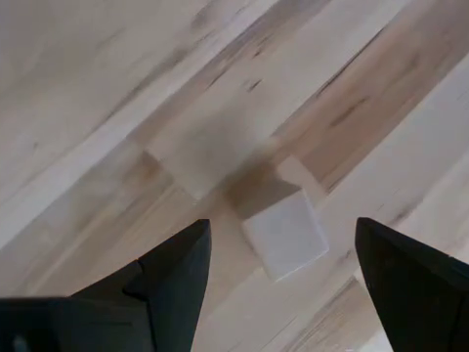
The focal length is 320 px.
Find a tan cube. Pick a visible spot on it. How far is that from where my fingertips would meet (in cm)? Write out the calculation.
Where the fingertips would meet: pixel (288, 230), depth: about 10.9 cm
Tan cube: pixel (286, 233), depth: about 13.2 cm
Ahead = object depth - fingertip depth = 13.2 - 10.9 = 2.3 cm
Right of the fingertips: about 0.2 cm
Down from the fingertips: about 0.5 cm
Total distance = sqrt(ahead^2 + right^2 + down^2) = sqrt(2.3^2 + 0.2^2 + 0.5^2) = 2.4 cm
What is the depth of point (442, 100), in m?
0.180
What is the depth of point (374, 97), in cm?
16.9
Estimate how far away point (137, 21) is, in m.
0.136
